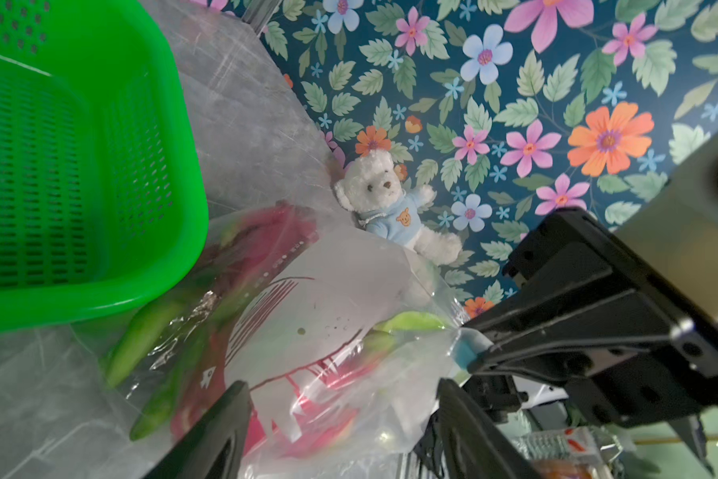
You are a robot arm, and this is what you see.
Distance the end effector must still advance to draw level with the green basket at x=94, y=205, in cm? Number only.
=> 15.7
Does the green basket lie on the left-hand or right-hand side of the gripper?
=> left
